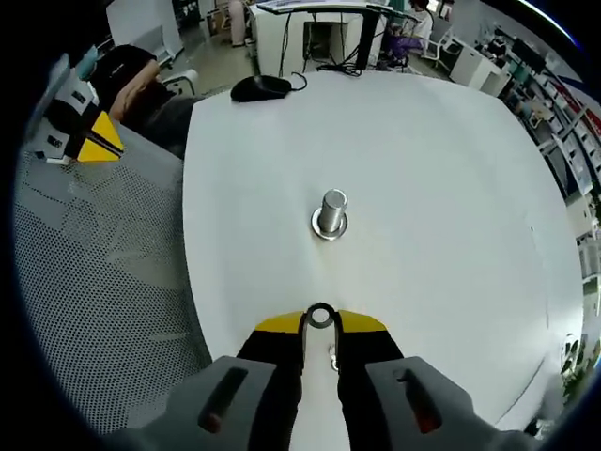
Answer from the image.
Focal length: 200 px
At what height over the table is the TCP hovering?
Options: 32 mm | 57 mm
57 mm
